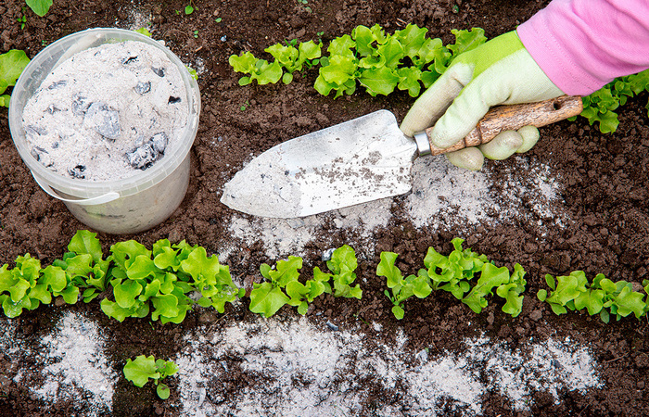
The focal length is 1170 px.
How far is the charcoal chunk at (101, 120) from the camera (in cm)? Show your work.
Edges: (85, 111), (120, 129)
True size: about 3.0 cm
Size in the image = sqrt((120 - 85)^2 + (129 - 111)^2) = 39 px
Depth = focal length * true size / size in the image = 1170 * 3.0 / 39 = 90.0 cm
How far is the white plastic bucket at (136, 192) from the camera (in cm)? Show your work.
Edges: (104, 28), (105, 233)
True size: about 16.0 cm
Size in the image = sqrt((105 - 104)^2 + (233 - 28)^2) = 205 px
Depth = focal length * true size / size in the image = 1170 * 16.0 / 205 = 91.3 cm
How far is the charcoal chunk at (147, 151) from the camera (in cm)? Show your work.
Edges: (130, 164), (168, 139)
True size: about 3.5 cm
Size in the image = sqrt((168 - 130)^2 + (164 - 139)^2) = 45 px
Depth = focal length * true size / size in the image = 1170 * 3.5 / 45 = 91.0 cm
